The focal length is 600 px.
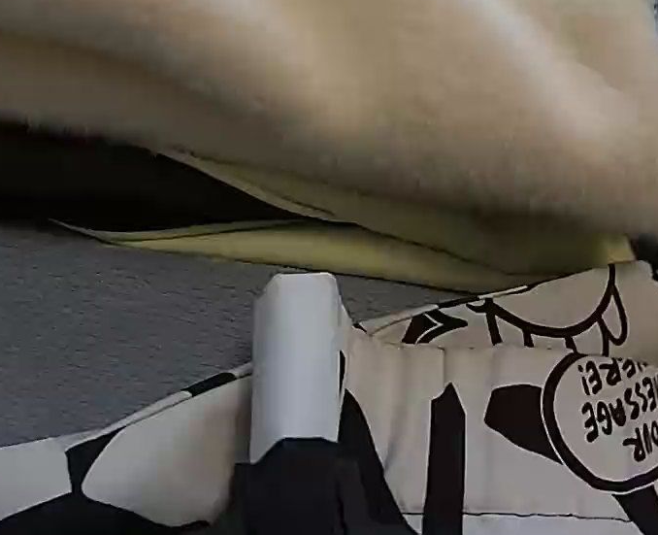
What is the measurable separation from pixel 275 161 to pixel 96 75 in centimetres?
5.3

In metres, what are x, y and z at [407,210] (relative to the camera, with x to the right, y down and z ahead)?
(0.021, -0.016, 0.162)

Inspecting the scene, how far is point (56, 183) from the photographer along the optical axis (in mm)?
154

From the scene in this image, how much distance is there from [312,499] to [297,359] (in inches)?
1.05

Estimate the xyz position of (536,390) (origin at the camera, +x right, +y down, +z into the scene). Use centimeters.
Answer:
(5.0, 2.8, 13.4)

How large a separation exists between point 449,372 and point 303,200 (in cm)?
6.1

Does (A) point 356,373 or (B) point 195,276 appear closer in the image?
(A) point 356,373

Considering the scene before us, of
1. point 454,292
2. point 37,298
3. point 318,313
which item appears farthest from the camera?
point 454,292

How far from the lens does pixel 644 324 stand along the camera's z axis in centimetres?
15.1

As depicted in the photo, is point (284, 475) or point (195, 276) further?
point (195, 276)

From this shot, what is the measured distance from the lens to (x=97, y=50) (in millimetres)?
138

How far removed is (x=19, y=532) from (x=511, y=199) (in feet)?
0.463

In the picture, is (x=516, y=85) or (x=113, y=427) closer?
(x=113, y=427)

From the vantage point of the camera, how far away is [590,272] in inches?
6.14

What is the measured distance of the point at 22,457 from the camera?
10.3 centimetres

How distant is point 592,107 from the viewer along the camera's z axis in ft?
0.491

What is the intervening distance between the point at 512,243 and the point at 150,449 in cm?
11.2

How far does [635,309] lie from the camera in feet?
0.496

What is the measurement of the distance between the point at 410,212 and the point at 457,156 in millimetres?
21

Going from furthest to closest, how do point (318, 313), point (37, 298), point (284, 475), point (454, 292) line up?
point (454, 292) → point (37, 298) → point (318, 313) → point (284, 475)

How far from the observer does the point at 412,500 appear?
114 millimetres

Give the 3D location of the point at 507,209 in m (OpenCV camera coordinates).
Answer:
(0.049, -0.016, 0.158)

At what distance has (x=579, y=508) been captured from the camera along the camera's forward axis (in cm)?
12.0
